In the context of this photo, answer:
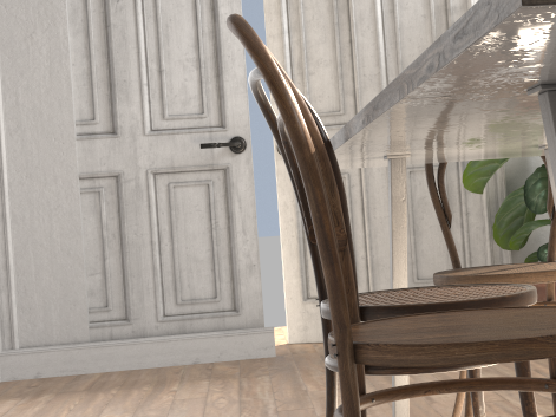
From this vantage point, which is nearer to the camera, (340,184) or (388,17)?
(340,184)

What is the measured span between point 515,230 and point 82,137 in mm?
2028

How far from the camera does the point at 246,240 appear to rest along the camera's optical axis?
489 cm

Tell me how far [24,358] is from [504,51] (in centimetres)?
421

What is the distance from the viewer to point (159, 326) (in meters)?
4.88

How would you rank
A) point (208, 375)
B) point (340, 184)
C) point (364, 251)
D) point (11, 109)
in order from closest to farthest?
point (340, 184), point (208, 375), point (11, 109), point (364, 251)

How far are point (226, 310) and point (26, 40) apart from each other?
151 cm

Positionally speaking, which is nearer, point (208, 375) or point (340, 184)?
point (340, 184)

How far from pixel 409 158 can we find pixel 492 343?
1.32 m

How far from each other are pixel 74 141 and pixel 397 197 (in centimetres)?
273

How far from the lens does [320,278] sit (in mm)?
2202

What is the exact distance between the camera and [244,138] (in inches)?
193

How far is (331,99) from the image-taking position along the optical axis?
17.1 ft

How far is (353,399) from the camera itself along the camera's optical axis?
139cm

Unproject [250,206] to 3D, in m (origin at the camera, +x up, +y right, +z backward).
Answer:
(0.01, -0.12, -4.90)

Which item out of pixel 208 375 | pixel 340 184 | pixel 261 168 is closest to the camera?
pixel 340 184

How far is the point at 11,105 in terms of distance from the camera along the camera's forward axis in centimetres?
485

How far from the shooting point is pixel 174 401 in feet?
12.6

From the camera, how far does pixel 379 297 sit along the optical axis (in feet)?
7.21

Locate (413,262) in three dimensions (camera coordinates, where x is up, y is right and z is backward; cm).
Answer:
(-26, 66, -506)

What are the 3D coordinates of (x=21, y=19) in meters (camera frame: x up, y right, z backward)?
(0.85, -1.15, -4.85)

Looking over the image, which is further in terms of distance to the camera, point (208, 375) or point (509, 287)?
point (208, 375)

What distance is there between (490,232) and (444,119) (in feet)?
11.4
